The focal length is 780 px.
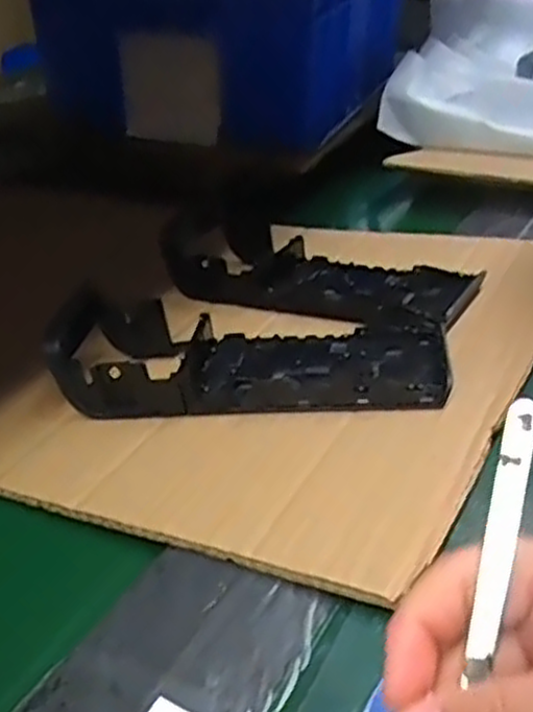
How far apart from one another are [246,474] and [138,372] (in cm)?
9.0

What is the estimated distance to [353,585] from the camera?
0.298 m

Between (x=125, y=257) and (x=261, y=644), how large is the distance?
1.536ft

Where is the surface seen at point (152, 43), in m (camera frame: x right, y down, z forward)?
(-0.105, -0.288, 0.746)

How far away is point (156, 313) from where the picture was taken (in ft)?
1.574

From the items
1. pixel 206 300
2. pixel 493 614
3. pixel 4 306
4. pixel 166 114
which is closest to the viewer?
pixel 493 614

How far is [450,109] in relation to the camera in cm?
79.7

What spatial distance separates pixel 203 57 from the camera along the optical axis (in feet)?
2.421

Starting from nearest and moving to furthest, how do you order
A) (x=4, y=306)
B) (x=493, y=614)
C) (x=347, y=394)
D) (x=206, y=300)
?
(x=493, y=614)
(x=347, y=394)
(x=206, y=300)
(x=4, y=306)

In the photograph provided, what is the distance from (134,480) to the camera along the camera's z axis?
37.3 centimetres

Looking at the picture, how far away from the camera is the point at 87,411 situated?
1.399 ft

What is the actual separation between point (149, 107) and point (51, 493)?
51.8 cm

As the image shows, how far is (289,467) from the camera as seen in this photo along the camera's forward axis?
1.206ft

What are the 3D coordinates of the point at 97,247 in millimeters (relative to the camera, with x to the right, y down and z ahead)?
(-155, -98, 724)

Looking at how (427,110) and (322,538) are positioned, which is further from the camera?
(427,110)

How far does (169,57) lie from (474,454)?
533 mm

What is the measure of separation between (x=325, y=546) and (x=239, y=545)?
1.42 inches

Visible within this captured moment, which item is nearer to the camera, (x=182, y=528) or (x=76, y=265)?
(x=182, y=528)

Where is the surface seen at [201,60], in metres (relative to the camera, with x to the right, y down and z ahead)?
(-0.060, -0.271, 0.740)

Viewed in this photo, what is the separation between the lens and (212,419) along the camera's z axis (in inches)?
16.32

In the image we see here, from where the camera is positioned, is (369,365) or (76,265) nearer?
(369,365)

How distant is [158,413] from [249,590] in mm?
139

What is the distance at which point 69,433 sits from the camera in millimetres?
417
